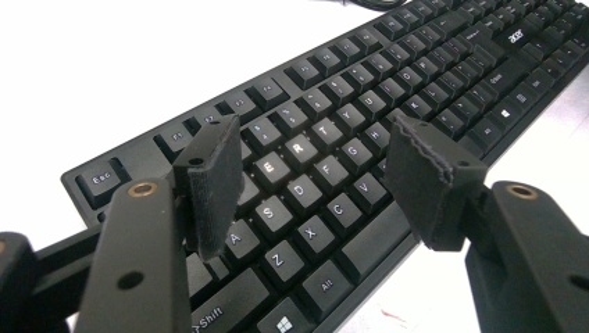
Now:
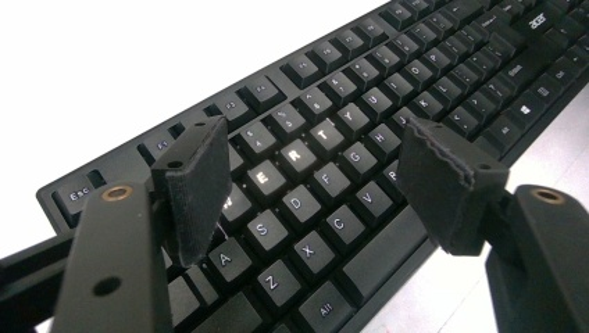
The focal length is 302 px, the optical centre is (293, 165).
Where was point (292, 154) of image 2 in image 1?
[295, 147]
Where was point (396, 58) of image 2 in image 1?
[389, 65]
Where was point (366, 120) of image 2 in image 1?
[362, 118]
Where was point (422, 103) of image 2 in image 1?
[413, 105]
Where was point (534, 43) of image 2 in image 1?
[512, 55]
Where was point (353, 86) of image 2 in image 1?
[351, 89]
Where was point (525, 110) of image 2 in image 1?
[505, 114]
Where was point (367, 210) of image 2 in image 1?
[363, 198]
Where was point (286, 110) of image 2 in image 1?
[290, 108]
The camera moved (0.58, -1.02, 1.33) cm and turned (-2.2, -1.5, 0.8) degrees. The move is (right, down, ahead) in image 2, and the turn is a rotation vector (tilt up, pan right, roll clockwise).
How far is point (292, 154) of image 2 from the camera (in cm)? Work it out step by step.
In image 1: (295, 147)
Lens distortion: small
Corrected for the turn = (295, 147) rotated by (2.2, 1.5, -0.8) degrees = (303, 135)
Shift in y = 135 - 154 = -19 px
Pixels from centre = 135 - 165 = -30 px
Depth = (focal length * move down - pixels from centre * move ahead) / shift = (302 * (-1.02) - (-30) * 1.33) / (-19) = (-308.04 - (-39.9)) / (-19) = -268.14 / (-19) = 14.1 cm
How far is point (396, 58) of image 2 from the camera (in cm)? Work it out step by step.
In image 1: (389, 65)
Lens distortion: small
Corrected for the turn = (389, 65) rotated by (2.2, 1.5, -0.8) degrees = (398, 50)
Shift in y = 50 - 58 = -8 px, too small to triangulate
Depth ~ 17.9 cm
